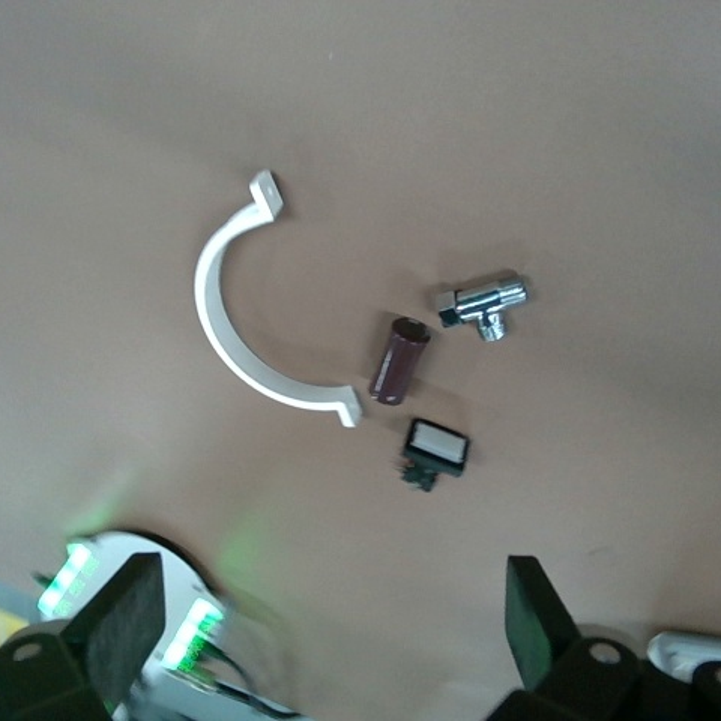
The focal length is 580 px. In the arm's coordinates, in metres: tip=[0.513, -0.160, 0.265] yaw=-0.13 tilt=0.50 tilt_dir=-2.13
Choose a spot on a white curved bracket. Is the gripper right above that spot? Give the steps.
White curved bracket: at (298, 394)
Spot straight below the gripper: (443, 255)
Offset right in the picture ≈ -0.108 m
Offset up in the picture ≈ -0.119 m
Picture right, in the arm's axes = (cos(yaw), sin(yaw)) = (cos(-0.13), sin(-0.13)) = (0.992, -0.130)
Picture up, in the arm's axes = (-sin(yaw), cos(yaw)) = (0.130, 0.992)
Move = offset right · picture right + offset up · picture up = -0.108 · (0.992, -0.130) + (-0.119) · (0.130, 0.992) = (-0.123, -0.104) m
New position = tip + move = (0.513, -0.160) + (-0.123, -0.104) = (0.390, -0.264) m
Length of the move = √((-0.123)² + (-0.104)²) = 0.161 m
Lined up (within 0.02 m)? 0.161 ≥ 0.02, so no
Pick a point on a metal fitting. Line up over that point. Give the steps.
Metal fitting: at (481, 307)
Spot straight below the gripper: (443, 255)
Offset right in the picture ≈ 0.028 m
Offset up in the picture ≈ -0.028 m
Picture right, in the arm's axes = (cos(yaw), sin(yaw)) = (cos(-0.13), sin(-0.13)) = (0.992, -0.130)
Picture up, in the arm's axes = (-sin(yaw), cos(yaw)) = (0.130, 0.992)
Move = offset right · picture right + offset up · picture up = 0.028 · (0.992, -0.130) + (-0.028) · (0.130, 0.992) = (0.024, -0.031) m
New position = tip + move = (0.513, -0.160) + (0.024, -0.031) = (0.537, -0.191) m
Length of the move = √(0.024² + (-0.031)²) = 0.039 m
Lined up before moving (within 0.02 m)? 0.039 ≥ 0.02, so no
